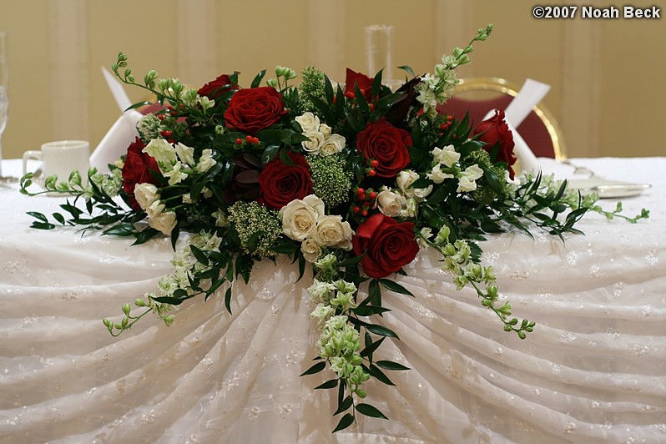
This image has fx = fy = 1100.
**Question:** Based on this photo, what's the distance between the floral centerpiece at (316, 200) and the white coffee mug at (61, 158)? Answer in m.
**Answer:** about 0.58 m

**Question:** Roughly how long would you say the white coffee mug at (61, 158) is? Answer in m.
**Answer:** about 0.11 m

**Question:** Which one is more in the foreground, the floral centerpiece at (316, 200) or the white coffee mug at (61, 158)?
**Answer:** the floral centerpiece

**Question:** What's your best estimate of how long the floral centerpiece at (316, 200) is? Answer in m.
**Answer:** about 0.84 m

